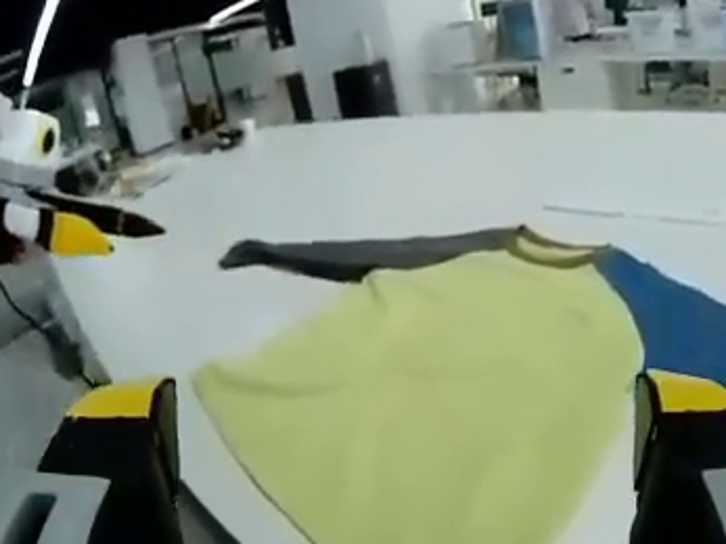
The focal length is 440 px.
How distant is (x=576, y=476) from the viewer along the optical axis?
256mm

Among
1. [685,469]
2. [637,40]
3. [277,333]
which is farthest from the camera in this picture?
[637,40]

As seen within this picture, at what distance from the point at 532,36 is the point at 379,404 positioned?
7.970 feet

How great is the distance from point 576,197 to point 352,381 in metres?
0.448

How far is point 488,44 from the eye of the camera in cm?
251.8

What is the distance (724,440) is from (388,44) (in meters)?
3.187

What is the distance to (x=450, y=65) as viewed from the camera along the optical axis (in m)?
2.714

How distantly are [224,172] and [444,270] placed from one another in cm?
99.8

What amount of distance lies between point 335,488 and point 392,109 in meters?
2.955

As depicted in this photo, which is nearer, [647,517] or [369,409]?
[647,517]

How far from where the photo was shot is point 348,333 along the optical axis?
0.470 meters

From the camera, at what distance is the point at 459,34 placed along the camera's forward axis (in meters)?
2.531

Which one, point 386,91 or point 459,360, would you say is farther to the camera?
point 386,91

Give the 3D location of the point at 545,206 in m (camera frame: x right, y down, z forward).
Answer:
(0.274, -0.094, 0.624)

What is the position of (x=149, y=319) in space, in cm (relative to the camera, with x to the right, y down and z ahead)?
(-31.4, 8.0, 60.2)

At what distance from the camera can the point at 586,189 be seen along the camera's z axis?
633 millimetres

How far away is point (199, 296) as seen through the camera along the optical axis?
635mm

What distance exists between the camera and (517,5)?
6.821 ft

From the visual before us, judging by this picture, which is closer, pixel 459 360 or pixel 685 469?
pixel 685 469

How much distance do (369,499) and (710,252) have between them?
0.449 metres

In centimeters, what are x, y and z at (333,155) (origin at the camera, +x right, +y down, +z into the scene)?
(-8.3, -31.5, 118.1)

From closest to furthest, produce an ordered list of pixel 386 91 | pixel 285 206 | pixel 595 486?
pixel 595 486
pixel 285 206
pixel 386 91

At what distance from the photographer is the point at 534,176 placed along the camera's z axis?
28.74 inches
